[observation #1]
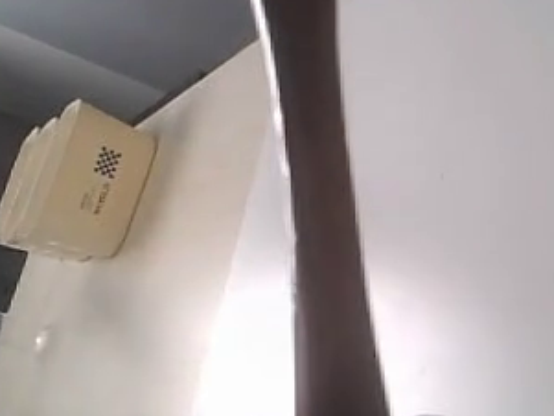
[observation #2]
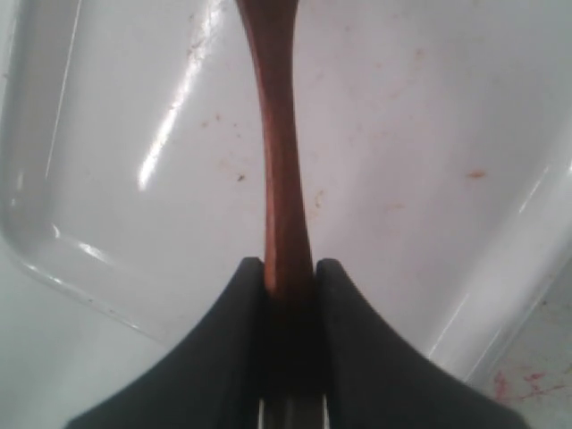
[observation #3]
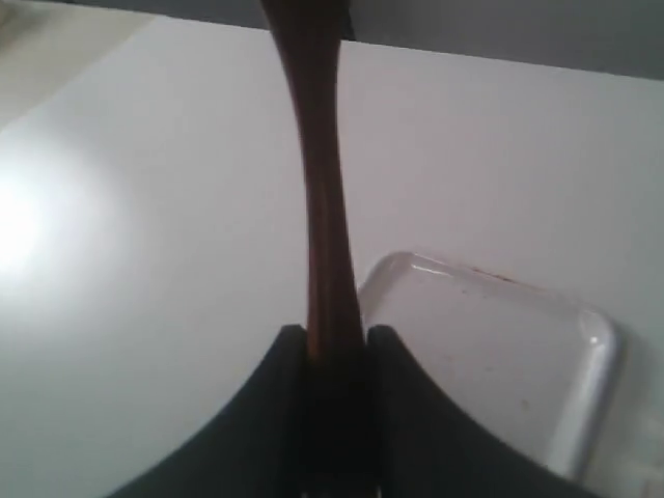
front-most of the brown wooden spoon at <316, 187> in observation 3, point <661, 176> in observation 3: brown wooden spoon at <316, 187> in observation 3
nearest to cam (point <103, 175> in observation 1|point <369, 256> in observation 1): point <369, 256> in observation 1
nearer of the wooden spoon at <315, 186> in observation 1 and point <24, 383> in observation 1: wooden spoon at <315, 186> in observation 1
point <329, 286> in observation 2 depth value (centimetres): 9.8
